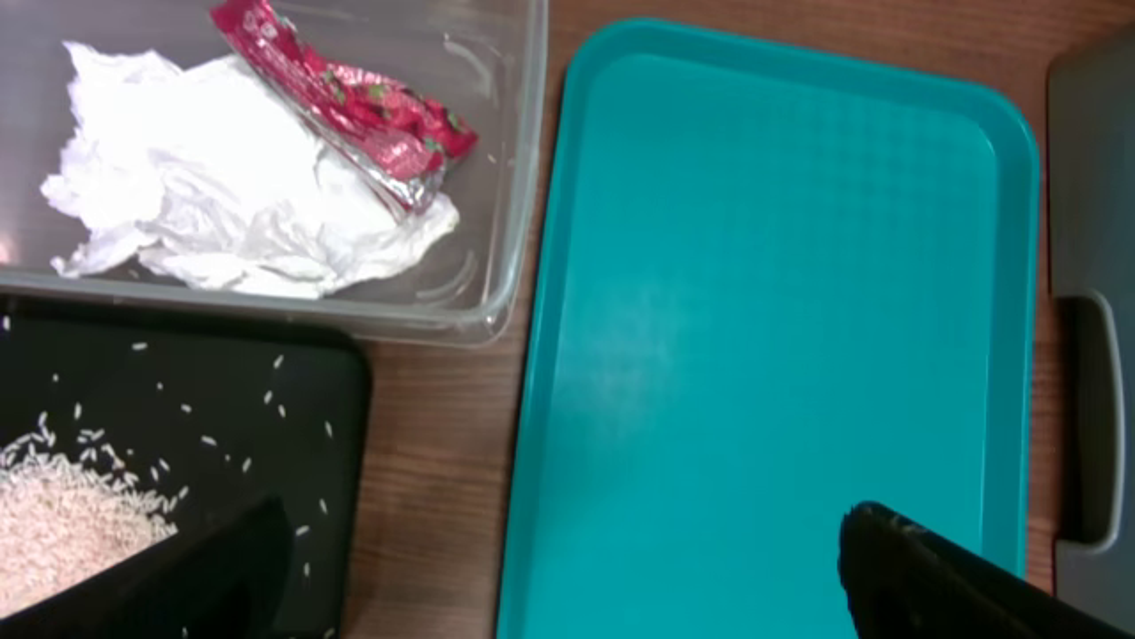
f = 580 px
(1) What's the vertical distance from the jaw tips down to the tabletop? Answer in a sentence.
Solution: The fingertips are 22.6 centimeters off the tabletop.
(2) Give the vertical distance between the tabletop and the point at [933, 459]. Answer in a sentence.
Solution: Measured up from the tabletop, the point at [933, 459] is at 0.0 centimeters.
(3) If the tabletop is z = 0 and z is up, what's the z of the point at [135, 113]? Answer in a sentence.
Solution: The point at [135, 113] is 2.7 centimeters above the tabletop.
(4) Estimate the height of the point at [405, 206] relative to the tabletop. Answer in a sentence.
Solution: Relative to the tabletop, the height of the point at [405, 206] is 2.5 centimeters.
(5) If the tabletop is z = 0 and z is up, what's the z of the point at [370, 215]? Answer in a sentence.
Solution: Relative to the tabletop, the height of the point at [370, 215] is 1.5 centimeters.
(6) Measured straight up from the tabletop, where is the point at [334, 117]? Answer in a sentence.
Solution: Measured up from the tabletop, the point at [334, 117] is at 4.1 centimeters.
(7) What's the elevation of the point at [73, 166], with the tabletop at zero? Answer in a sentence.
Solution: Relative to the tabletop, the height of the point at [73, 166] is 2.3 centimeters.
